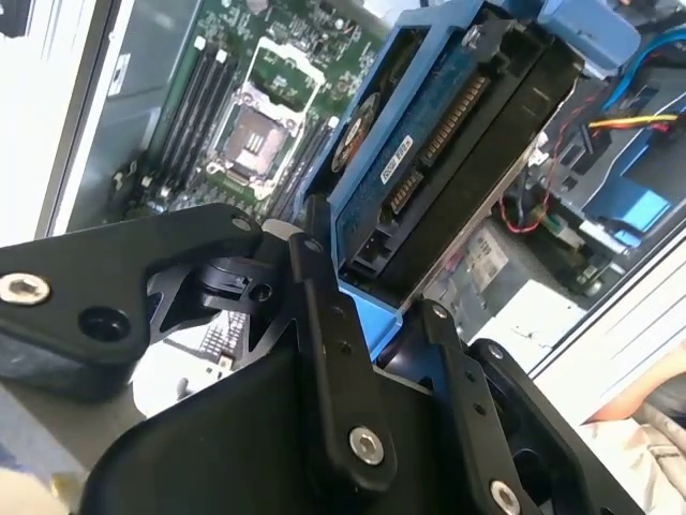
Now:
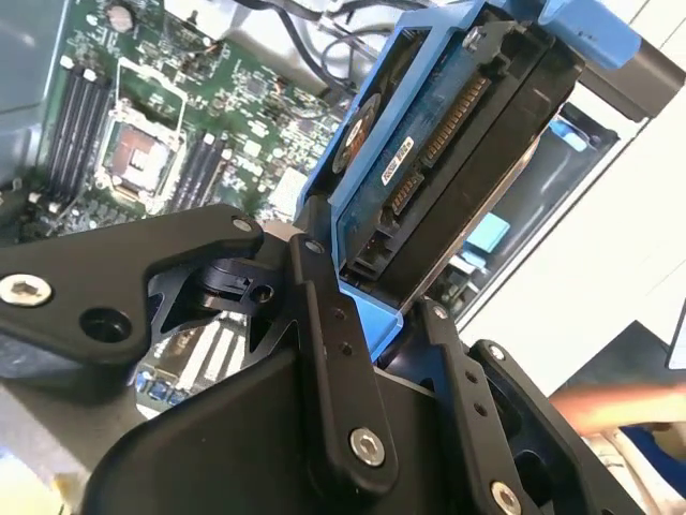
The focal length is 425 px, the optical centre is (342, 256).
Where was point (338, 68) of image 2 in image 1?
hidden
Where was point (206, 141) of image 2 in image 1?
[329, 124]
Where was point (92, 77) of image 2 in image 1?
[223, 59]
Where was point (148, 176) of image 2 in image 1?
[261, 160]
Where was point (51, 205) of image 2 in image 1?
[163, 189]
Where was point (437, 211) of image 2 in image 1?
moved
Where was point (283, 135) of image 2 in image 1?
hidden
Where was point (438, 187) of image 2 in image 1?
moved
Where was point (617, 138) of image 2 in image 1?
out of view
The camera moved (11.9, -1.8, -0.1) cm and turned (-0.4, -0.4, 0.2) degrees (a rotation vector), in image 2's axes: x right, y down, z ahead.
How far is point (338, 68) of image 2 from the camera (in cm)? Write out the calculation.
Same point in image 1: hidden, so can't triangulate
Estimated depth ~ 39.0 cm
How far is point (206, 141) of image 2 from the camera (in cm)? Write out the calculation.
Same point in image 1: (329, 124)
Lens distortion: small
Corrected for the turn = (329, 124) rotated by (0.4, 0.4, -0.2) degrees = (331, 121)
Disparity in x = 331 - 206 = 125 px
Pixels from centre = 331 - 342 = -11 px
Depth = (focal length * move right - pixels from centre * move ahead) / disparity = (425 * 11.9 - (-11) * (-0.1)) / 125 = (5057.5 - 1.1) / 125 = 5056.4 / 125 = 40.5 cm
